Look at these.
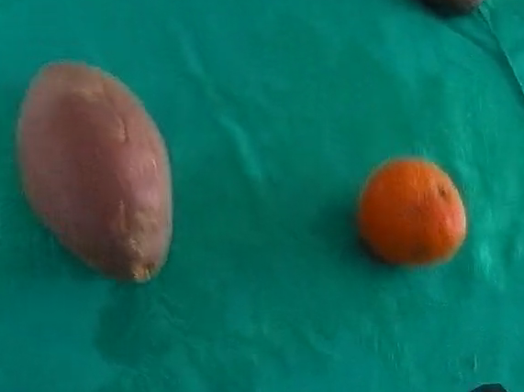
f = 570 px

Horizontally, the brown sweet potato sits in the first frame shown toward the left.
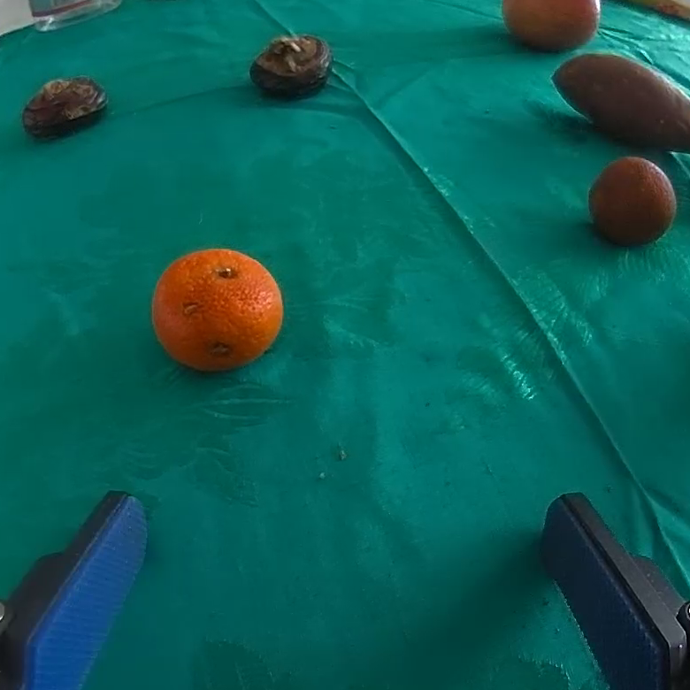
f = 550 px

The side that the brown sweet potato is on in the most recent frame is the right.
